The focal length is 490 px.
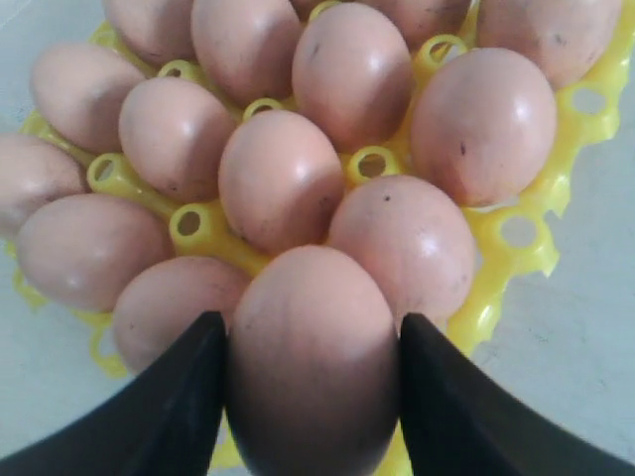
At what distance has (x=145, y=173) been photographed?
0.177 meters

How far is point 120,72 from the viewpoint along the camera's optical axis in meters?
0.202

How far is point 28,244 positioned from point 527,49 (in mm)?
179

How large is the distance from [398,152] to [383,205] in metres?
0.046

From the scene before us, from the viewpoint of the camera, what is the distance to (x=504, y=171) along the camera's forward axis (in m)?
0.148

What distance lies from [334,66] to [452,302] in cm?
8.2

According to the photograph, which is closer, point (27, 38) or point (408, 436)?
point (408, 436)

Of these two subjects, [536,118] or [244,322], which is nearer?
[244,322]

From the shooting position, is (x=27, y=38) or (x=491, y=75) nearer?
(x=491, y=75)

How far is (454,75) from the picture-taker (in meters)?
0.151

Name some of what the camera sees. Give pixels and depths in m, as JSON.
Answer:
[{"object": "yellow tray", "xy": [506, 239], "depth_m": 0.152}]

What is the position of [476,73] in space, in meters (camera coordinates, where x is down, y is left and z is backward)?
(-0.043, -0.048, -0.147)

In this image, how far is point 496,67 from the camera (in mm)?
145

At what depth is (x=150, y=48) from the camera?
20.9 cm

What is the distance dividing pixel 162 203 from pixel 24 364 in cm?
11.6

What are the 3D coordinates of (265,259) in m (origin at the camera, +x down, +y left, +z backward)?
(0.015, 0.018, -0.172)

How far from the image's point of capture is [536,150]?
147mm

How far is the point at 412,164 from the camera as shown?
0.550 feet
